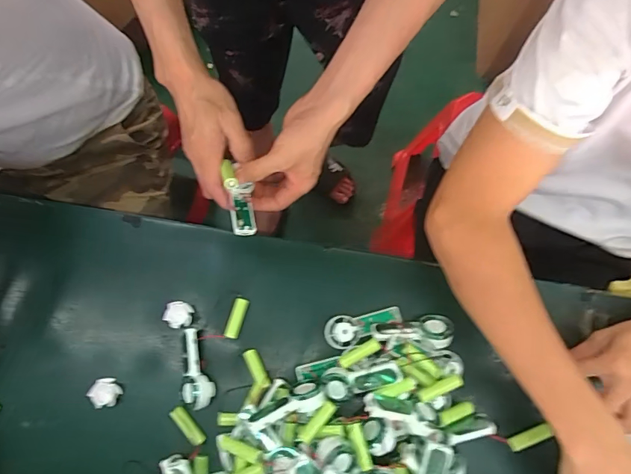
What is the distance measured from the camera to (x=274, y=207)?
20.71 inches

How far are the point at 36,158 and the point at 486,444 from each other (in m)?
0.800

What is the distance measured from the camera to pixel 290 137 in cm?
47.2

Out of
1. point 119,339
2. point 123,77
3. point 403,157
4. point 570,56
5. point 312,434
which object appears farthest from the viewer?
point 403,157

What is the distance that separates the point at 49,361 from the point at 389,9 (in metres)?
0.567

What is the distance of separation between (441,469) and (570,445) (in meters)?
0.120

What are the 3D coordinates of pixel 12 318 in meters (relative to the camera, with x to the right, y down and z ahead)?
(-0.386, 0.104, 0.511)

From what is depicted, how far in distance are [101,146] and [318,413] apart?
54.1 cm

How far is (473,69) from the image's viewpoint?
1.430m

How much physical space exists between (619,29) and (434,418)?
0.401m

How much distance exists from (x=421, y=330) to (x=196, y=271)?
303 mm

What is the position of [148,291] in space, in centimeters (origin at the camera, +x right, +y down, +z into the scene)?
(-22.5, 7.3, 55.1)

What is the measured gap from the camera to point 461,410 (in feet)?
1.653

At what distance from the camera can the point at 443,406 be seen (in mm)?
501

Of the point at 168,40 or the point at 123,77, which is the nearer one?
the point at 168,40

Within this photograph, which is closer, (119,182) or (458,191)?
(458,191)

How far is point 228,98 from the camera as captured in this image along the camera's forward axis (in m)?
0.482

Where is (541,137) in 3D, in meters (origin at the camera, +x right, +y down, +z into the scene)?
(0.208, -0.092, 0.409)

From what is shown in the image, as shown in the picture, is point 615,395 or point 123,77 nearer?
point 615,395

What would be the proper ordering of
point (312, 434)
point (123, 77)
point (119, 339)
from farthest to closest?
1. point (123, 77)
2. point (119, 339)
3. point (312, 434)

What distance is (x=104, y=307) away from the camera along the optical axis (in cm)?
53.1

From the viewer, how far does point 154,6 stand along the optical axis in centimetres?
44.9

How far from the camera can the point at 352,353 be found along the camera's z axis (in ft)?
1.646
